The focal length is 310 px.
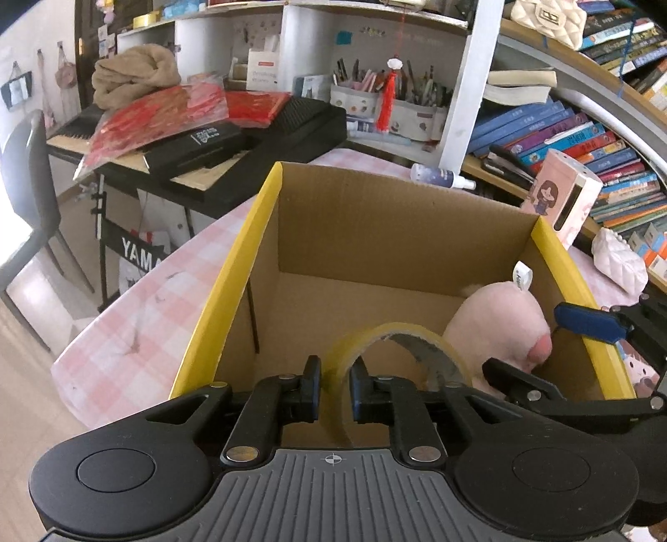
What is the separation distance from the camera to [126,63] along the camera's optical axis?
0.565 meters

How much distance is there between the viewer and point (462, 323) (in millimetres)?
193

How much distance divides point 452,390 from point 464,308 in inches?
4.82

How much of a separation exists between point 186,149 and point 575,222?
0.531m

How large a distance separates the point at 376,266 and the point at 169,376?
0.204 metres

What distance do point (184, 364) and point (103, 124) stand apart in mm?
765

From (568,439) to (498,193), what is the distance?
557 millimetres

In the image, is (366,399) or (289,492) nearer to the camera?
(289,492)

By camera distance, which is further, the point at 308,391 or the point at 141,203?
the point at 141,203

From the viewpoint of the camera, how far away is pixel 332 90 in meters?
0.655

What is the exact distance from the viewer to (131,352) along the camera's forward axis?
219 mm

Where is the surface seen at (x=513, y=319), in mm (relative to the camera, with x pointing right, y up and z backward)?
(108, -19, -166)

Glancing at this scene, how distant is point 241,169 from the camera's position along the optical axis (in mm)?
415

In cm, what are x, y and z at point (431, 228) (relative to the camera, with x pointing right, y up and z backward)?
(8.1, 5.0, -25.2)

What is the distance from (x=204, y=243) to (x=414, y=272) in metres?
0.225

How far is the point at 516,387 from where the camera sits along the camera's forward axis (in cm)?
13.2

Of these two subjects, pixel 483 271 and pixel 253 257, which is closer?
pixel 253 257

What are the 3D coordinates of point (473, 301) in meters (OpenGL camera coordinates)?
(0.092, -0.009, -0.193)

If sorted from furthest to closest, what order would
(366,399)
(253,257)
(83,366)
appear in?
1. (83,366)
2. (253,257)
3. (366,399)

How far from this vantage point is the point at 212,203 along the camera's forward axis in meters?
0.389

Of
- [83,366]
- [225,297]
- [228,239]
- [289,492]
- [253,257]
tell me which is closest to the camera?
[289,492]

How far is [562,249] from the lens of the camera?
0.200 metres

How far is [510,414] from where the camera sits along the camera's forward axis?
0.071 metres
